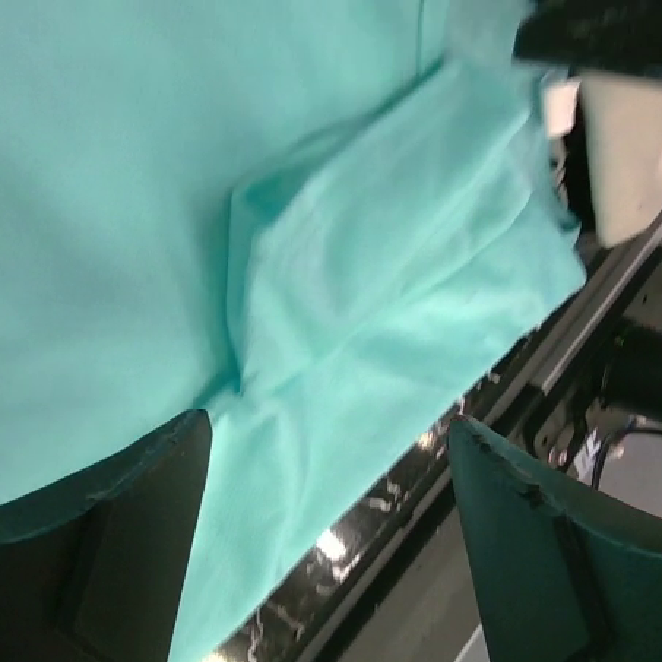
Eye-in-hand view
How far left/right must the TCP travel to sit in line with the teal cloth near (247, 211)? [cm] Round it. Format: JSON Count right as positive. -> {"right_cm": -3}
How far does the hand need to go straight ahead to be even with the teal cloth near (247, 211)? [cm] Round it. Format: JSON -> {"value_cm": 8}
